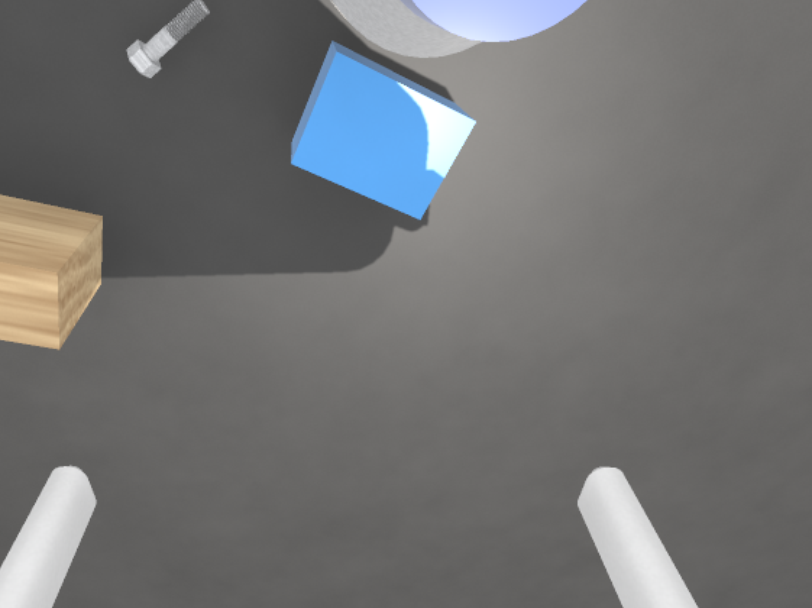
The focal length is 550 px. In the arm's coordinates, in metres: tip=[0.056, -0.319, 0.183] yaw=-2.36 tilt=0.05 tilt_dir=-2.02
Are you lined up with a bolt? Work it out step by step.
Bolt: at (165, 39)
Where the gripper would land: (320, 245)
Offset right in the image ≈ -0.050 m
Offset up in the image ≈ 0.078 m
Image right, in the arm's axes = (cos(yaw), sin(yaw)) = (cos(-2.36), sin(-2.36)) = (-0.710, -0.704)
Image up, in the arm's axes = (-sin(yaw), cos(yaw)) = (0.704, -0.710)
Move = offset right × image right + offset up × image up = -0.050 × (-0.710, -0.704) + 0.078 × (0.704, -0.710) = (0.090, -0.020) m
Target = tip + move = (0.056, -0.319) + (0.090, -0.020) = (0.146, -0.339) m
Distance to move = √(0.090² + (-0.020)²) = 0.092 m
Lined up (within 0.02 m)? 0.092 ≥ 0.02, so no
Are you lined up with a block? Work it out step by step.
Block: at (378, 132)
Where the gripper would land: (320, 245)
Offset right in the image ≈ 0.018 m
Offset up in the image ≈ 0.052 m
Image right, in the arm's axes = (cos(yaw), sin(yaw)) = (cos(-2.36), sin(-2.36)) = (-0.710, -0.704)
Image up, in the arm's axes = (-sin(yaw), cos(yaw)) = (0.704, -0.710)
Move = offset right × image right + offset up × image up = 0.018 × (-0.710, -0.704) + 0.052 × (0.704, -0.710) = (0.024, -0.050) m
Target = tip + move = (0.056, -0.319) + (0.024, -0.050) = (0.080, -0.369) m
Distance to move = √(0.024² + (-0.050)²) = 0.055 m
Lined up (within 0.02 m)? 0.055 ≥ 0.02, so no
